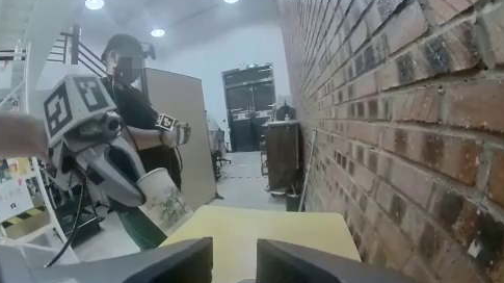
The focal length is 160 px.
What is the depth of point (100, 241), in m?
1.44
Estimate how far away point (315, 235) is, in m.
0.44
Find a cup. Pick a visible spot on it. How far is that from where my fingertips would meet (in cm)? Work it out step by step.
Where the fingertips would meet: pixel (224, 235), depth ≈ 10.7 cm
Cup: pixel (166, 208), depth ≈ 20.7 cm
Forward = object depth - fingertip depth = 20.7 - 10.7 = 10.0 cm
Right of the fingertips ≈ -8.8 cm
Down from the fingertips ≈ 1.4 cm
Total distance = √(forward² + right² + down²) = √(10.0² + (-8.8)² + 1.4²) = 13.4 cm
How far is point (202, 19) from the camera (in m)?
4.50
